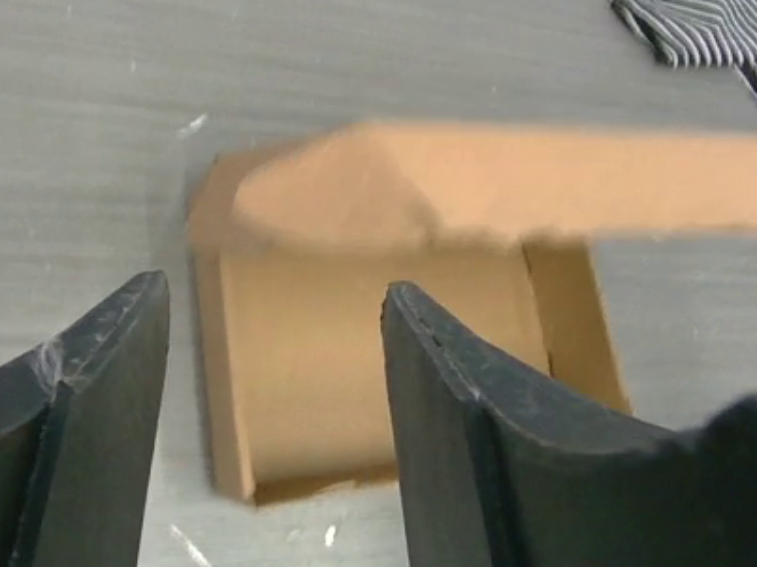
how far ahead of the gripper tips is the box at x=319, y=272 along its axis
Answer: 0.195 metres
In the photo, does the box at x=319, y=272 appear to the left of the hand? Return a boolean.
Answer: false
